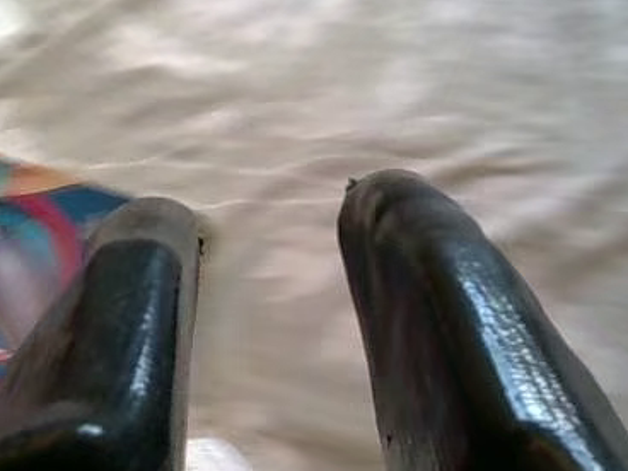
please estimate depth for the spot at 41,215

0.259 metres.

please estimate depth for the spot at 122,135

0.305 metres.

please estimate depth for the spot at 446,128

0.323 metres.

